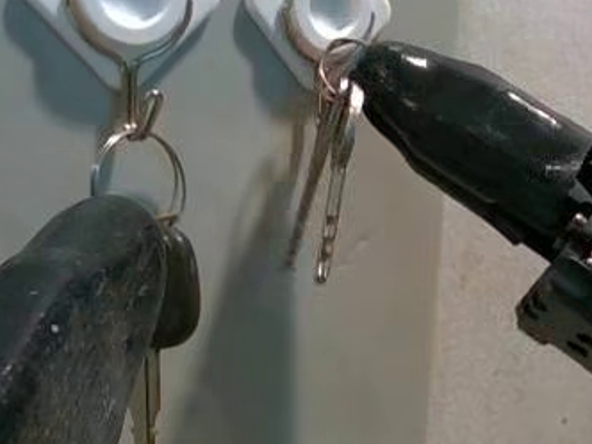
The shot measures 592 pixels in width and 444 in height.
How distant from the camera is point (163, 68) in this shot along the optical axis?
0.632ft

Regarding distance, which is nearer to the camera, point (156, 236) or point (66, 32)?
point (156, 236)

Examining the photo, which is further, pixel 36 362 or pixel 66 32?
pixel 66 32

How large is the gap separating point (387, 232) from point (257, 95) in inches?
2.89

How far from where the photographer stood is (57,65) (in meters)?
0.178

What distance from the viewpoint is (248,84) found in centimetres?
20.8

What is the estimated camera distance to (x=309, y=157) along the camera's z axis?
0.744 ft

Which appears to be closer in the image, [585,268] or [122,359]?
[122,359]

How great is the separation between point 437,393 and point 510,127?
0.501 feet

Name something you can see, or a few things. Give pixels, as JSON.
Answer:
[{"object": "key ring", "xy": [337, 68]}]

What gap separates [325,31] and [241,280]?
0.261 feet

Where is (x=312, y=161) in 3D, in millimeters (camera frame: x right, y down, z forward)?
(6, -19, 228)

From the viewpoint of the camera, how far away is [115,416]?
0.086 metres

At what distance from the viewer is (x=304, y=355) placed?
247 mm

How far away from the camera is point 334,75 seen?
0.218 m

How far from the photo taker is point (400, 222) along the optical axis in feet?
0.841

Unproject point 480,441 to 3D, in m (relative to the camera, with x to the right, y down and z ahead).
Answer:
(0.081, 0.096, 0.320)

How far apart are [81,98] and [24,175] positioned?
0.023m
